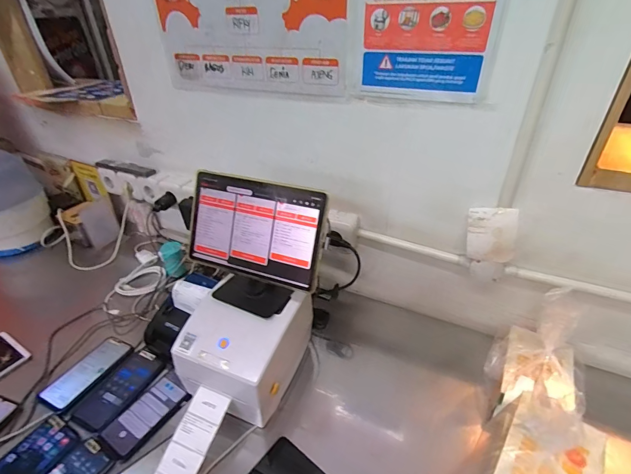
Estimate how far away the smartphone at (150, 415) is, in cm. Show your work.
Edges: (108, 451), (181, 383)
Real span across the line of sight ≈ 17.9 cm
Span in pixels = √((181 - 108)² + (451 - 383)²) = 100 px
Focal length ≈ 340 px
Depth = focal length × real span / span in pixels = 340 × 17.9 / 100 = 60.9 cm
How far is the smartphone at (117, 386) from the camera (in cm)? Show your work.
Edges: (80, 425), (155, 356)
Real span across the line of sight ≈ 19.5 cm
Span in pixels = √((155 - 80)² + (425 - 356)²) = 102 px
Depth = focal length × real span / span in pixels = 340 × 19.5 / 102 = 65.0 cm
